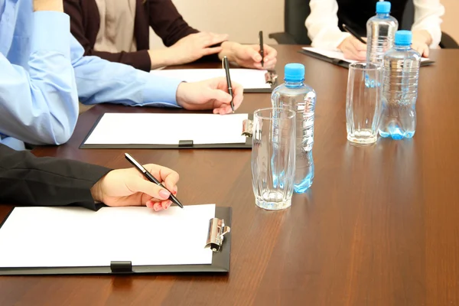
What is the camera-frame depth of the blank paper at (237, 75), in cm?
265.6
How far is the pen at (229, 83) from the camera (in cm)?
235.6
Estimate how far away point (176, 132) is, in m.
2.123
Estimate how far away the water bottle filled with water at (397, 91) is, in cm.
224.7
